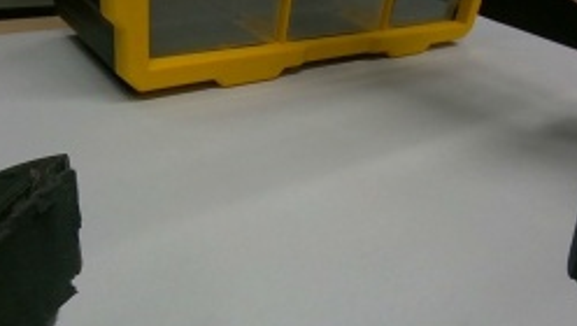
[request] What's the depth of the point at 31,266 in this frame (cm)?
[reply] 7.7
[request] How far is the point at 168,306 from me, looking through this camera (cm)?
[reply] 20.2
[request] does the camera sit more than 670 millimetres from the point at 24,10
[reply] Yes.
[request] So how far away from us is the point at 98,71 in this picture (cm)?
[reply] 37.6
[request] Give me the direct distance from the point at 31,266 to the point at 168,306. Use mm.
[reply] 132
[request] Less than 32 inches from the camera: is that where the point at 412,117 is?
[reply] Yes.
